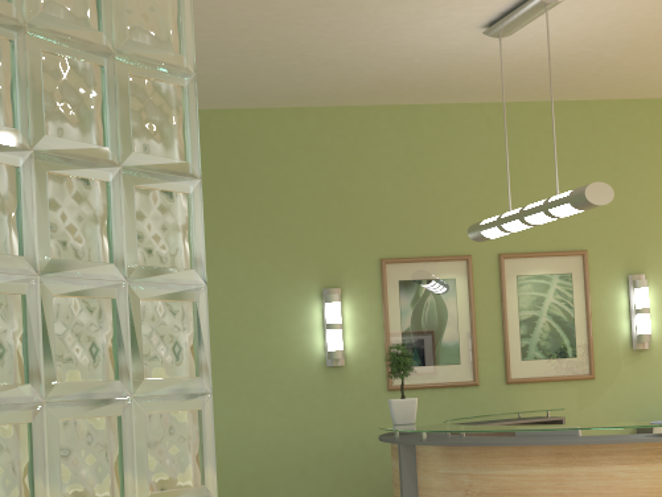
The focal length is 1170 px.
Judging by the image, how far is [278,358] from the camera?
8.76 meters

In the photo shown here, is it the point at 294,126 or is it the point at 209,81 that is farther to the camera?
the point at 294,126

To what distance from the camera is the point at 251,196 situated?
8.89 m

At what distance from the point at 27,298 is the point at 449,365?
7110 mm

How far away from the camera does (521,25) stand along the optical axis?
22.8 feet

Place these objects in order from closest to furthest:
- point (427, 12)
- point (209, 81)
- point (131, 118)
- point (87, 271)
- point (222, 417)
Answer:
1. point (87, 271)
2. point (131, 118)
3. point (427, 12)
4. point (209, 81)
5. point (222, 417)

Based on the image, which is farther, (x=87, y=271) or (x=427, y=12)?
(x=427, y=12)

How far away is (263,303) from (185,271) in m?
6.63

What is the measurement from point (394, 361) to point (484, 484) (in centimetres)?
144

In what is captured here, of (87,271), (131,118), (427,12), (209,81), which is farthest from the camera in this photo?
(209,81)

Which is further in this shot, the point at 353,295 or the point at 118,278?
the point at 353,295

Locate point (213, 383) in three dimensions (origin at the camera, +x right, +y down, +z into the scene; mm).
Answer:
(-865, 1003, 8712)

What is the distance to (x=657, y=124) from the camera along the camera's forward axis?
911 centimetres

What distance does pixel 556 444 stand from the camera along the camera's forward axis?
17.6 ft

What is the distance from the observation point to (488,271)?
8.91 meters

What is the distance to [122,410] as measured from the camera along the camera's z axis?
6.62 ft

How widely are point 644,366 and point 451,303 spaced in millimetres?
1589

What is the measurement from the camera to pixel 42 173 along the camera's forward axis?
1.94 meters

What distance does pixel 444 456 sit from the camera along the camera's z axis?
597cm

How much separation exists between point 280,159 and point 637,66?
8.84 ft

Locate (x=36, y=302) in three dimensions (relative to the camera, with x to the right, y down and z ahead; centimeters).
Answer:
(-46, 9, 189)

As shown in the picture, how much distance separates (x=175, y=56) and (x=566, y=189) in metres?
7.10

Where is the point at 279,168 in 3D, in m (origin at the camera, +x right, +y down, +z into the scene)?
(-0.38, -0.59, 8.93)
